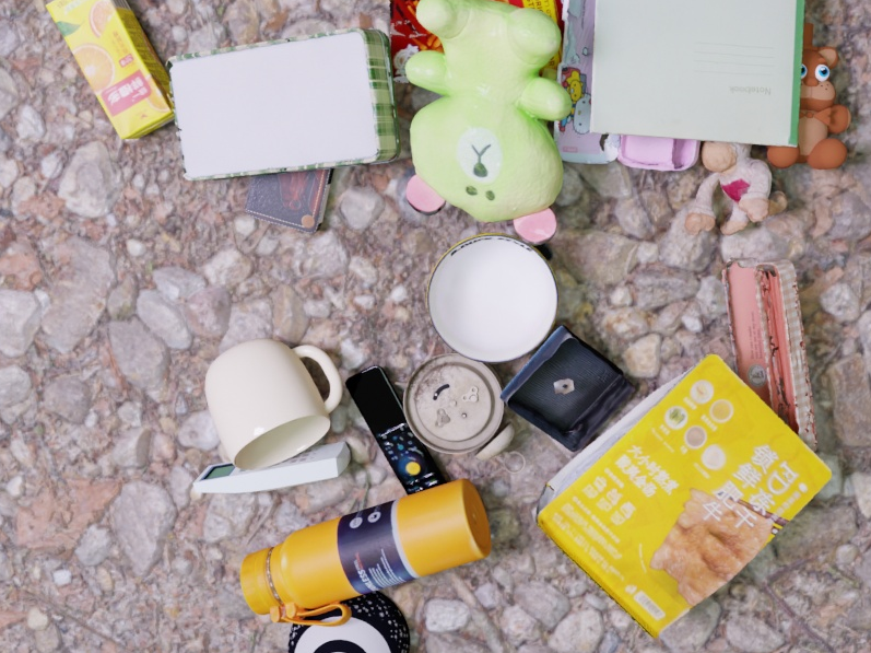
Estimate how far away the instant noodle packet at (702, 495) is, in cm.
91.7
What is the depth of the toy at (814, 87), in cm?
88.3
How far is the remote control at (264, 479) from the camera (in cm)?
95.6
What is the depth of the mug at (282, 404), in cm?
91.9
